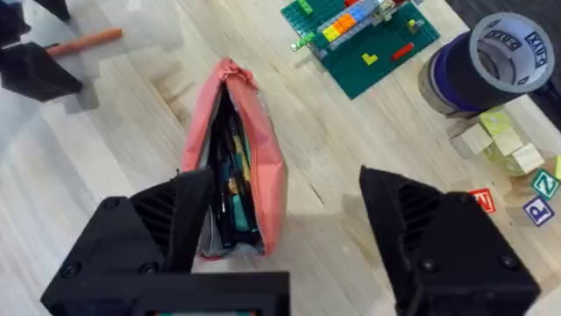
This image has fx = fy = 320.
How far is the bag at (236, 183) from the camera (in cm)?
34.0
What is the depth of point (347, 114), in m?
0.423
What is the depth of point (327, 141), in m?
0.416
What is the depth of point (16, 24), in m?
0.308
